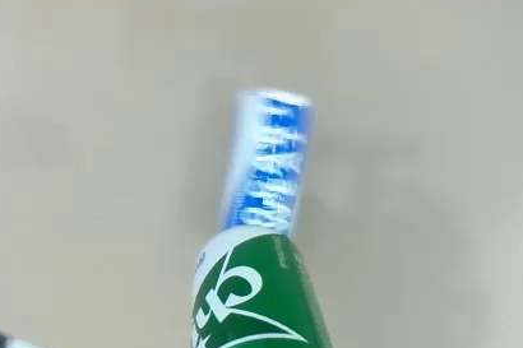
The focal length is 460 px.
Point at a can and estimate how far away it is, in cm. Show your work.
Location: (271, 140)
Edge pixels: (231, 156), (304, 168)
Span in the image = sqrt((304 - 231)^2 + (168 - 156)^2) = 74 px
Real span ≈ 5.5 cm
Distance = focal length * real span / span in the image = 460 * 5.5 / 74 = 34.2 cm
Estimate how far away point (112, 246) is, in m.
0.401
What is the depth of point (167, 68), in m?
0.362
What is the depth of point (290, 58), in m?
0.353
